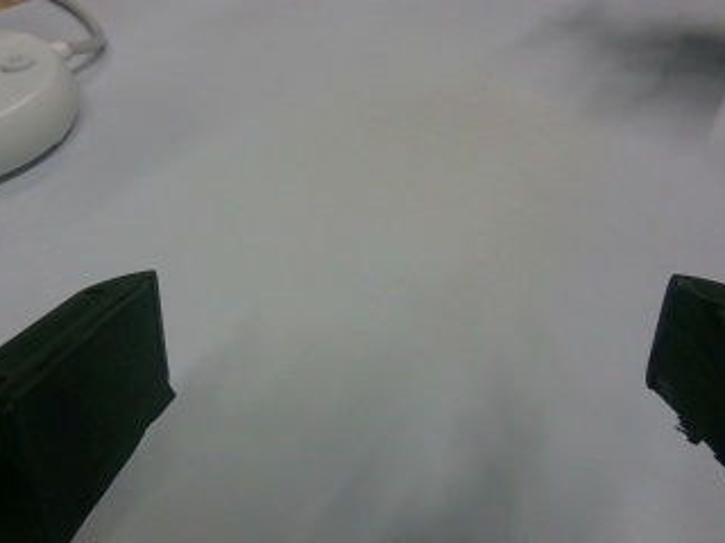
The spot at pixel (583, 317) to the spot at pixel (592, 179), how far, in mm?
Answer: 92
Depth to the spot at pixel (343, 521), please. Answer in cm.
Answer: 13.9
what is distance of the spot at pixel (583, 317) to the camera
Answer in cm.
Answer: 19.1
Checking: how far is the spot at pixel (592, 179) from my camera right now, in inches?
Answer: 9.8
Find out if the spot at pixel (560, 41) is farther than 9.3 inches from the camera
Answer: Yep
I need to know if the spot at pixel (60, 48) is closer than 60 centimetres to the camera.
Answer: Yep
